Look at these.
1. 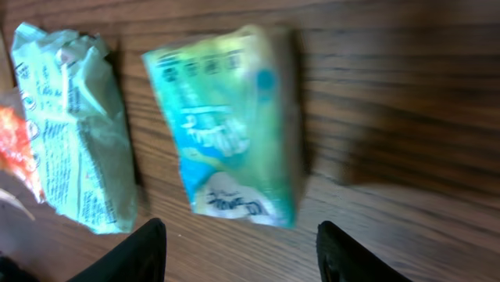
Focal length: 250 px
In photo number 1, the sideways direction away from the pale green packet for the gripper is right.
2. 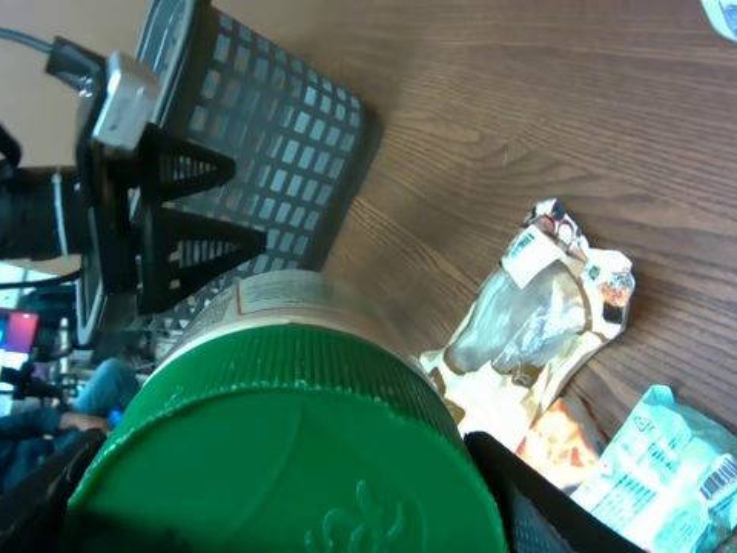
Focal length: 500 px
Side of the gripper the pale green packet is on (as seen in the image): right
